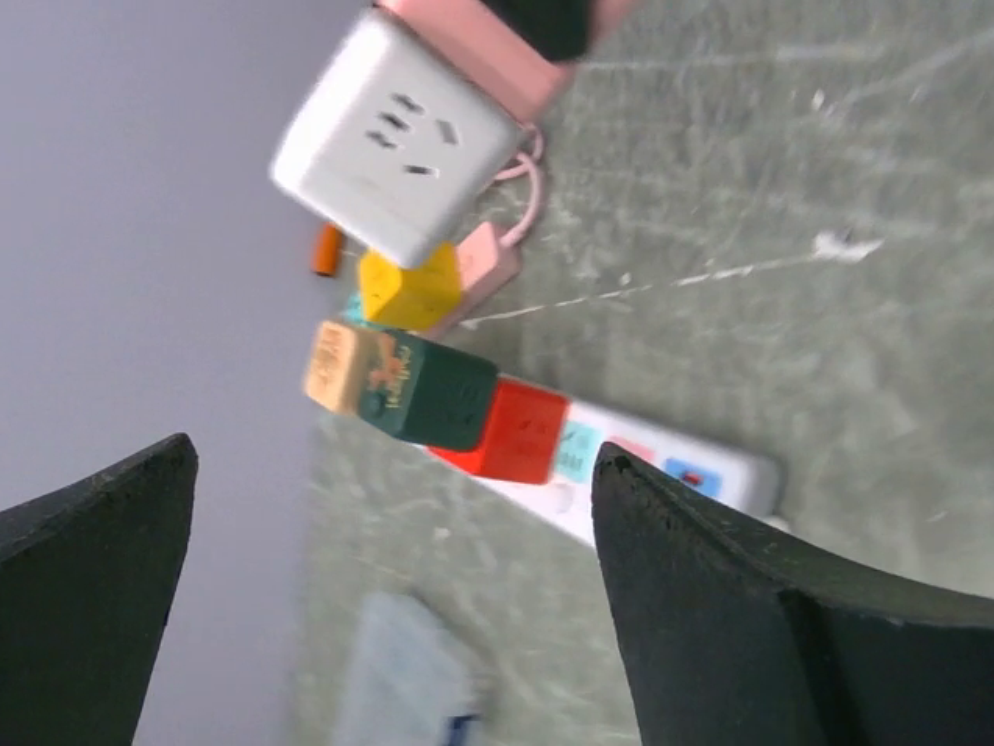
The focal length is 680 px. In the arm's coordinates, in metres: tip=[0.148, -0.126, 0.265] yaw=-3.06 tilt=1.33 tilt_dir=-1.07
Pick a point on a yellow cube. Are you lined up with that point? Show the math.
Yellow cube: pixel (411, 297)
Where the gripper would land if lowered straight down: (945, 489)
Gap right in the picture ~ -0.309 m
Gap up in the picture ~ 0.155 m
Picture right, in the arm's axes = (cos(yaw), sin(yaw)) = (cos(-3.06), sin(-3.06)) = (-0.997, -0.082)
Picture up, in the arm's axes = (-sin(yaw), cos(yaw)) = (0.082, -0.997)
Move = gap right * picture right + gap up * picture up = -0.309 * (-0.997, -0.082) + 0.155 * (0.082, -0.997) = (0.321, -0.129) m
Goal = tip + move = (0.148, -0.126) + (0.321, -0.129) = (0.469, -0.255) m
Distance to move = sqrt(0.321**2 + (-0.129)**2) = 0.346 m
Lined up (within 0.02 m)? 0.346 >= 0.02, so no
